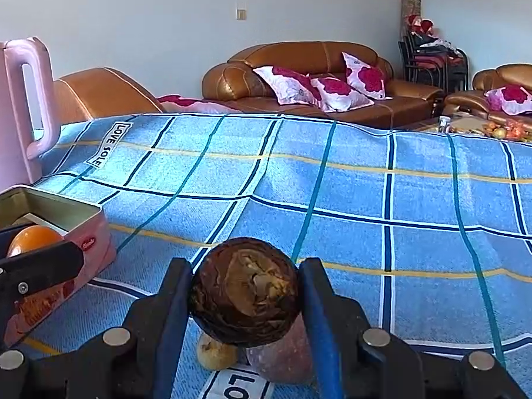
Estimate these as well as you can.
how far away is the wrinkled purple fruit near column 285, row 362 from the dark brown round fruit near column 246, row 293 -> 7.6 centimetres
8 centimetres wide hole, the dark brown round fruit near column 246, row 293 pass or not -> yes
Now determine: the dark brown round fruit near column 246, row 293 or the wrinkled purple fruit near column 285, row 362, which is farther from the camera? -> the wrinkled purple fruit
